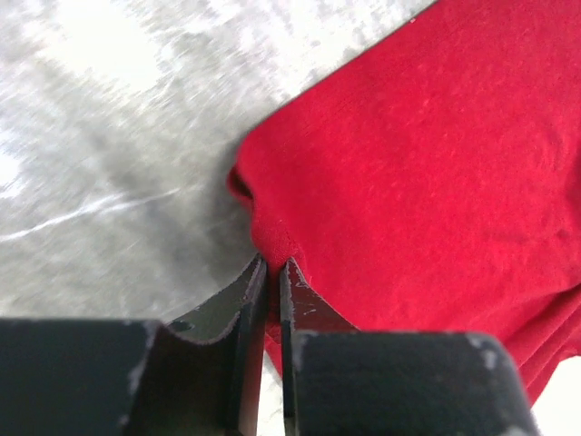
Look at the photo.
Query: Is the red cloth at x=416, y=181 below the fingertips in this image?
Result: No.
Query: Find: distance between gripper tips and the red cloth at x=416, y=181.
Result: ~160 millimetres.
